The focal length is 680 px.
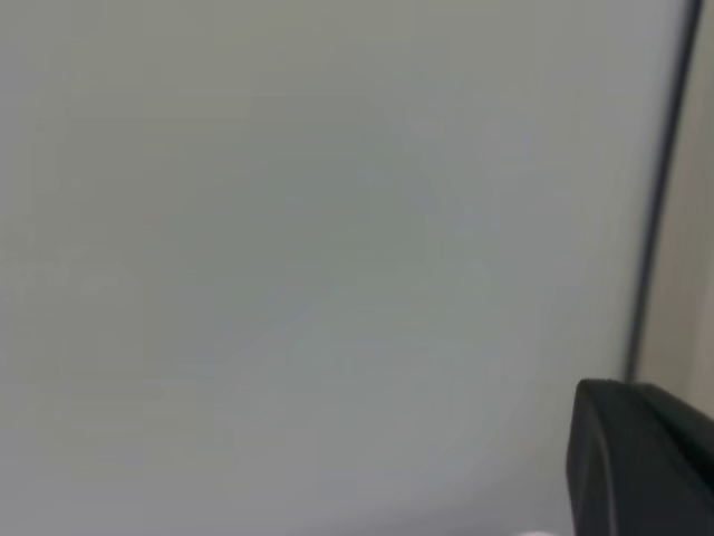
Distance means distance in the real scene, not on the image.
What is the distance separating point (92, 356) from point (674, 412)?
21.64 inches

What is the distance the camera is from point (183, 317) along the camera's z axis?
0.592 m

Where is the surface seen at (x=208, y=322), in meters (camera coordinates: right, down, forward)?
(-0.137, 0.040, 0.601)

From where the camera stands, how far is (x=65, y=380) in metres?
0.582

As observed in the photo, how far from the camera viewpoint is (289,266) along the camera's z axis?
61.1 cm

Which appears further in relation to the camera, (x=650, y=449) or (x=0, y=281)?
(x=0, y=281)

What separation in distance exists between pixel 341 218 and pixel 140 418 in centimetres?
25.4

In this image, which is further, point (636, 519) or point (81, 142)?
point (81, 142)

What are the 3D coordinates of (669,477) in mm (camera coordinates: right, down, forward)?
(40, 27, 92)

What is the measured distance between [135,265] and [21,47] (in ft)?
0.588

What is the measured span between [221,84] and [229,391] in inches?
10.94

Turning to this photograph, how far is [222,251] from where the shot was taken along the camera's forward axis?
58.0 cm

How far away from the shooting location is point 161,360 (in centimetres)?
60.1

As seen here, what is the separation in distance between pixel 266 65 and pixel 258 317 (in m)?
0.220

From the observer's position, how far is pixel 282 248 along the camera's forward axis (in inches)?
23.66

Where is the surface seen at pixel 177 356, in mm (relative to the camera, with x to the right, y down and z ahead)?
(-164, 71, 605)

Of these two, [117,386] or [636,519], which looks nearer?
[636,519]

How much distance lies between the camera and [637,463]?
0.094 metres

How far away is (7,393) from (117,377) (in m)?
0.086

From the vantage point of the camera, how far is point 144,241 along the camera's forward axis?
1.832 ft

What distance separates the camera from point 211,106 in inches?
21.09
